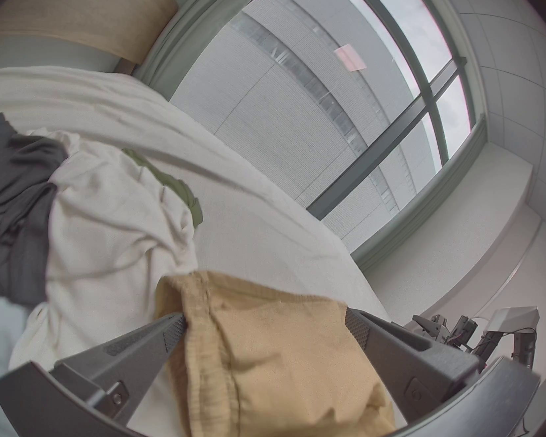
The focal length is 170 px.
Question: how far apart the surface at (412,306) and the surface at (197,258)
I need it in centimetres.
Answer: 211.2cm

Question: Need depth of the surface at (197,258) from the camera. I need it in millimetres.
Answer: 201mm

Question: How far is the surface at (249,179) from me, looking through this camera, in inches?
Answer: 25.7in

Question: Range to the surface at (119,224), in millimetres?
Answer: 97mm

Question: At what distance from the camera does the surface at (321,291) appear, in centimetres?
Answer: 39.6cm

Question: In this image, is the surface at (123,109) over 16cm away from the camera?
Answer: yes

